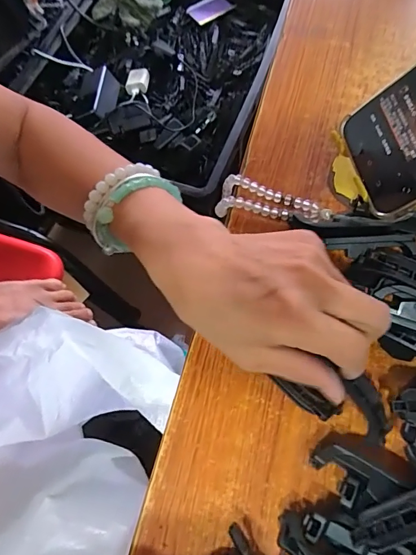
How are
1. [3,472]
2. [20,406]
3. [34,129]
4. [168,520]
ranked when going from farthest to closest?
[3,472] → [20,406] → [34,129] → [168,520]

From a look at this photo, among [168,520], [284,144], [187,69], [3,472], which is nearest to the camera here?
[168,520]

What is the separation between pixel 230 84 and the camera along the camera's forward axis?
2.587ft

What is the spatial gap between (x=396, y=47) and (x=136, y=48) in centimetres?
62.0

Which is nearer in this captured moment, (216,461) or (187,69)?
(216,461)

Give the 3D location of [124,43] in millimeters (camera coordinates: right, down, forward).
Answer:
(-172, -498, 833)

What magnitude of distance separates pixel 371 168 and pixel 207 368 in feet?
0.56

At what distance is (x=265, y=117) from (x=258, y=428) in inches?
9.63

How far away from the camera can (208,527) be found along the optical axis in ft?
0.76

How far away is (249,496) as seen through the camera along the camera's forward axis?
9.25 inches

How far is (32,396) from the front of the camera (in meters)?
0.40

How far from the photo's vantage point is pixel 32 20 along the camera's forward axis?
77.8cm

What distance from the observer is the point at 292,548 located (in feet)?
0.70

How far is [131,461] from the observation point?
53.2 cm

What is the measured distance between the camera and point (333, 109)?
331mm

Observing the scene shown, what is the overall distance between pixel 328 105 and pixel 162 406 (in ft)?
0.97

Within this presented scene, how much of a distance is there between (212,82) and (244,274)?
71.9 cm

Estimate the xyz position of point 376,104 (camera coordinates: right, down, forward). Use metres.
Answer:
(0.115, -0.117, 0.255)

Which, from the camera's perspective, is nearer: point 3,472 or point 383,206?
point 383,206

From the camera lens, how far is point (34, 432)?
0.39m

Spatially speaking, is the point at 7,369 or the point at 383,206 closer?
the point at 383,206

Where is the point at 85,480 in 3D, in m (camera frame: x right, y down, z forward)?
(-0.131, 0.222, 0.487)

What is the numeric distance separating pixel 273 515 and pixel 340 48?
387 mm
